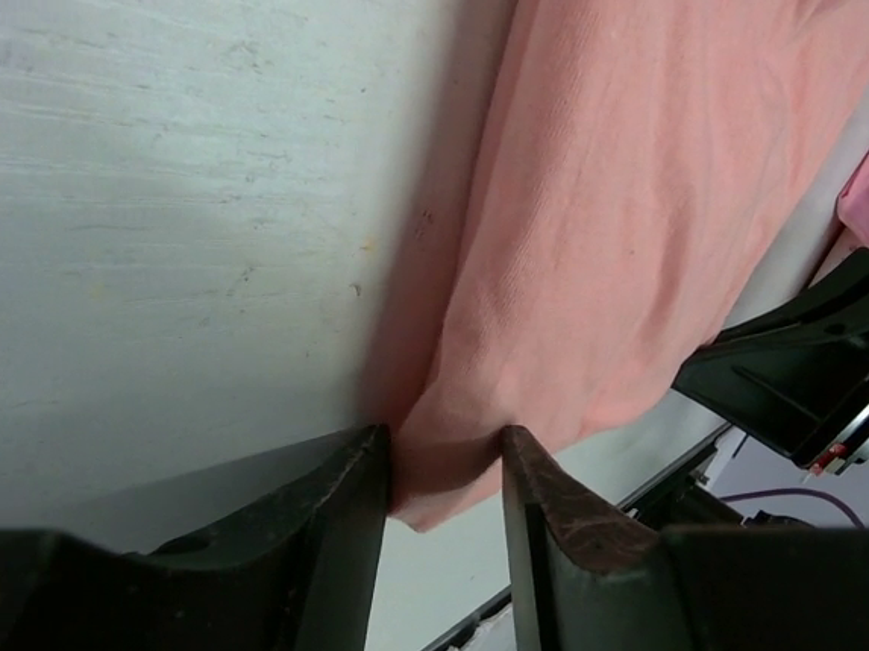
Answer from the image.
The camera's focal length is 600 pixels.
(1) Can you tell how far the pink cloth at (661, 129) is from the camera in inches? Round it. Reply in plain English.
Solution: Estimated at 6 inches.
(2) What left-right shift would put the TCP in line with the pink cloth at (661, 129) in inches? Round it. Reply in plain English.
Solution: Around 2 inches to the right.
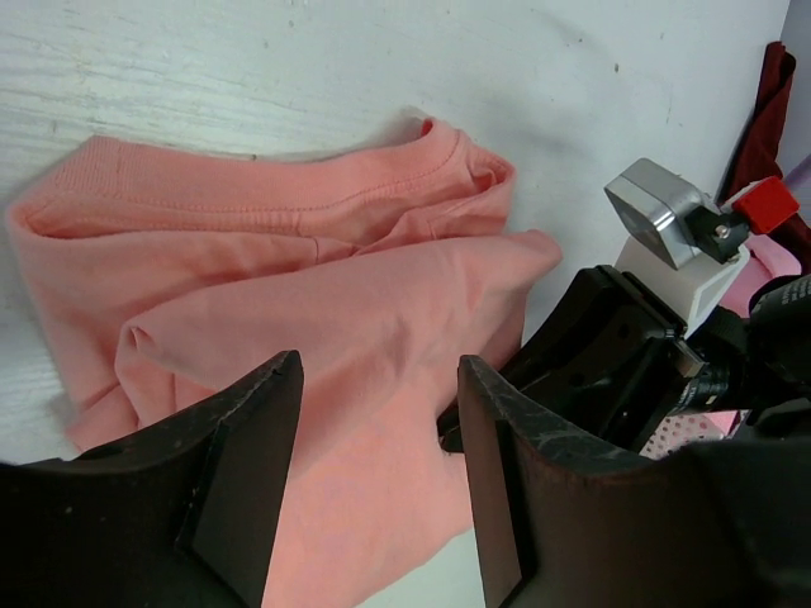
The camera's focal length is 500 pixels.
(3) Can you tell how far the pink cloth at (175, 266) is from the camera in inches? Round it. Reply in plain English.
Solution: Estimated at 7 inches.
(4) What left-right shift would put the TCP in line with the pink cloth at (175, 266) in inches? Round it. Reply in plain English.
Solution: Around 3 inches to the left.
